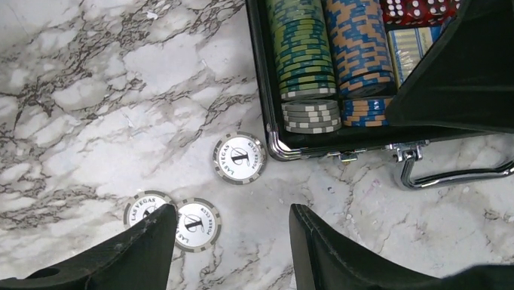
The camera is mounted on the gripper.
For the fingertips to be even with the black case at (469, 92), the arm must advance 5.7 centimetres.
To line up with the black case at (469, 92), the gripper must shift right.
